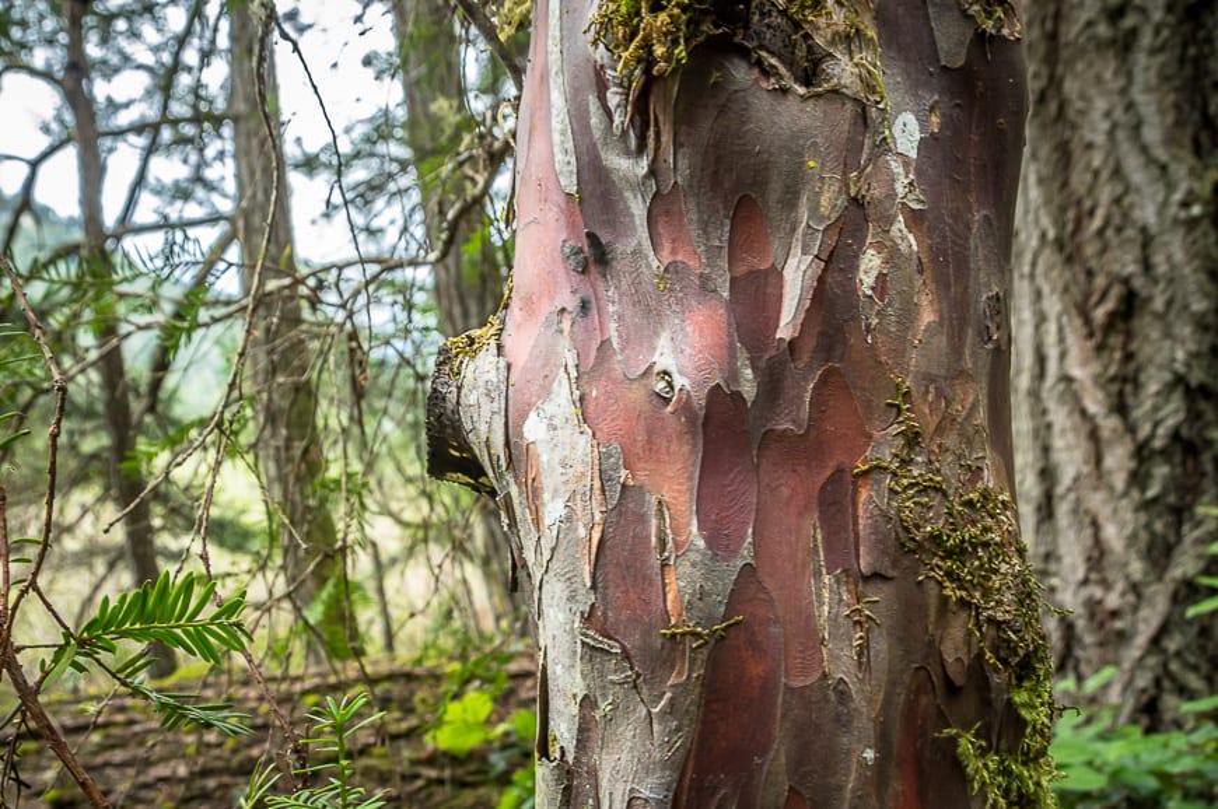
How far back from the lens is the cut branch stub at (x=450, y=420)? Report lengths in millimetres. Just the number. 813
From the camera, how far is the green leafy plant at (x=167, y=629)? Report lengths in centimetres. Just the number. 65.0
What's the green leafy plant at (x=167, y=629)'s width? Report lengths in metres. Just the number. 0.094
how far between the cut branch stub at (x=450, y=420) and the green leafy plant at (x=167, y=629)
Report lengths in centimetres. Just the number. 23.1
